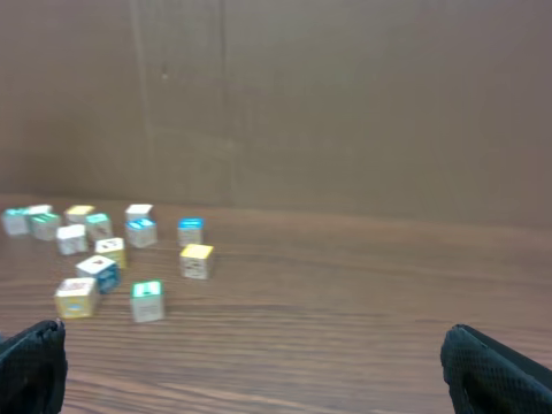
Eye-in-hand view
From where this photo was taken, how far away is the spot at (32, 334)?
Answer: It's about 0.08 meters away.
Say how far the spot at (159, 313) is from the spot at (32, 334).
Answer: Roughly 0.32 meters.
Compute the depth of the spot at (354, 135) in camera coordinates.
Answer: It's roughly 0.58 meters from the lens.
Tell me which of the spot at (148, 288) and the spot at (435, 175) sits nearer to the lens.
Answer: It's the spot at (148, 288).
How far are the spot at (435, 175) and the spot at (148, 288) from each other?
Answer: It's about 0.45 meters.
